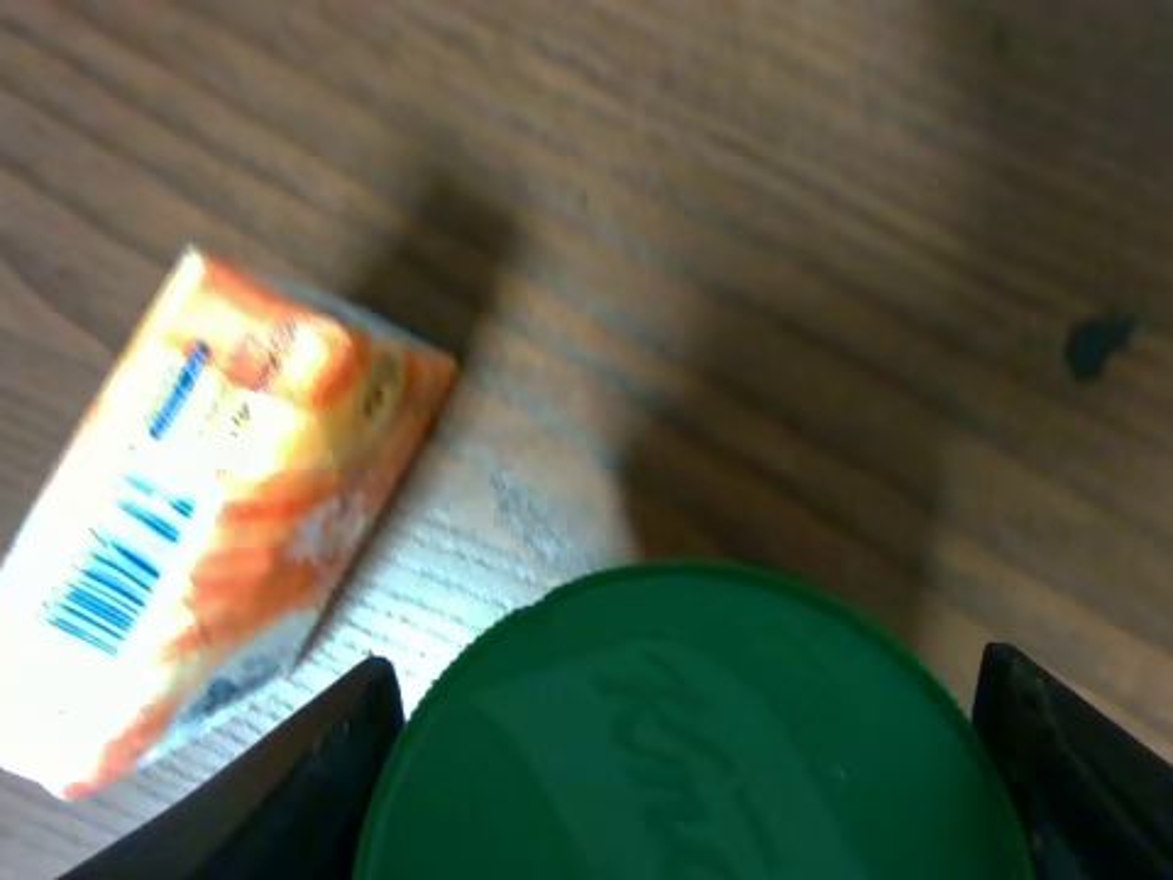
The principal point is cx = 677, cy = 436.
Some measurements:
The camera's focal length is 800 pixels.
[request] Hey, could you tell me where the green lid sits relative to the gripper camera? Give me x, y, z in inches, with the axes defined as x right, y down, z forward.
[reply] (0.0, 1.1, 3.0)
[request] Estimate the offset from the camera to the printed barcode in inches, expressed along x right, y down, z forward.
[reply] (-3.1, 0.9, 4.2)
